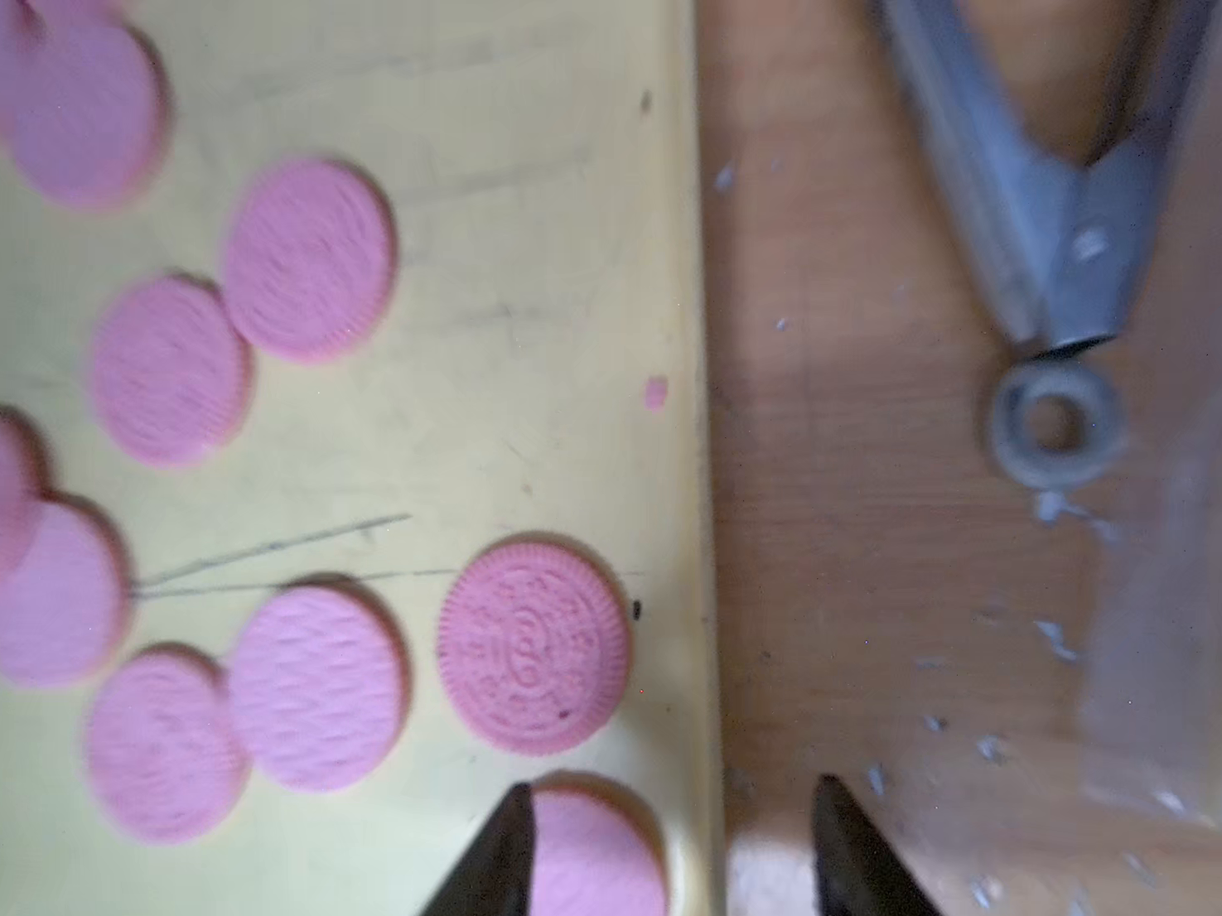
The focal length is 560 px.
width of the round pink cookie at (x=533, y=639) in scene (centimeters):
4
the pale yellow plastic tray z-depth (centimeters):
12
